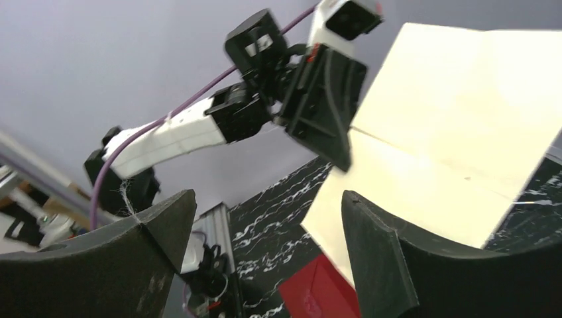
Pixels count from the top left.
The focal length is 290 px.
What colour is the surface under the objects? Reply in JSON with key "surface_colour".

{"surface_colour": "black"}

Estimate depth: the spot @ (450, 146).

197 mm.

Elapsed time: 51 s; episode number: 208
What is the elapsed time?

The elapsed time is 51 s.

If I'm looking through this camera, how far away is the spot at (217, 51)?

714 mm.

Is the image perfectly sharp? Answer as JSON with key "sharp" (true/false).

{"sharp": false}

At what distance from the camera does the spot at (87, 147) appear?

754 mm.

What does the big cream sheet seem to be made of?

It seems to be made of paper or card.

